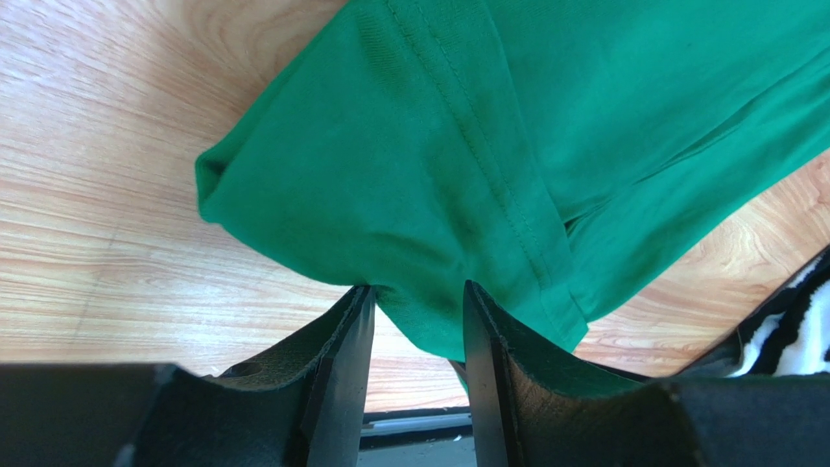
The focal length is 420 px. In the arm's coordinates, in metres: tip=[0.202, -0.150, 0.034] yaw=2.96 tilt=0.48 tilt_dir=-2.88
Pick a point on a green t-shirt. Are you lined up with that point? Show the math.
Green t-shirt: at (468, 146)
Going straight down, the gripper lands at: (403, 267)
Gap right in the picture ≈ 0.030 m
Gap up in the picture ≈ 0.039 m
Picture right, in the arm's axes = (cos(yaw), sin(yaw)) = (cos(2.96), sin(2.96)) = (-0.984, 0.181)
Picture up, in the arm's axes = (-sin(yaw), cos(yaw)) = (-0.181, -0.984)
Move = gap right × picture right + gap up × picture up = 0.030 × (-0.984, 0.181) + 0.039 × (-0.181, -0.984) = (-0.037, -0.033) m
Goal = tip + move = (0.202, -0.150) + (-0.037, -0.033) = (0.165, -0.183) m
Distance to move = √((-0.037)² + (-0.033)²) = 0.050 m
Lined up (within 0.02 m)? 0.050 ≥ 0.02, so no
